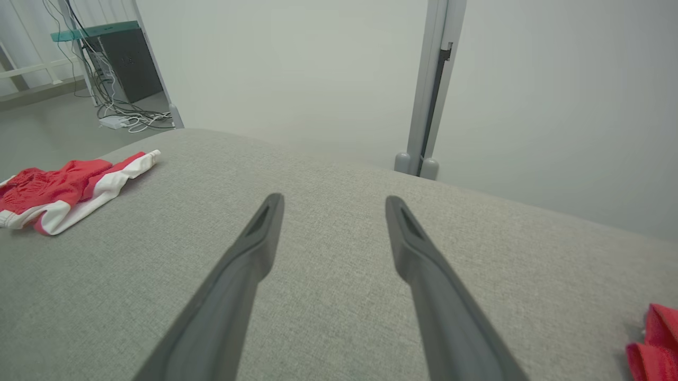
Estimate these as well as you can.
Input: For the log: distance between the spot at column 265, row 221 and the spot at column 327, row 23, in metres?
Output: It comes to 0.637 m.
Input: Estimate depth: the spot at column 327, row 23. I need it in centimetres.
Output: About 59.4 cm from the camera.
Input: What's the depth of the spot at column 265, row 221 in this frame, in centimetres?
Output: Looks like 9.0 cm.
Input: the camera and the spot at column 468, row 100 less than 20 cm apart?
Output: no
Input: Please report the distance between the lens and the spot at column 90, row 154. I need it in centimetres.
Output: I'd say 127.4 cm.
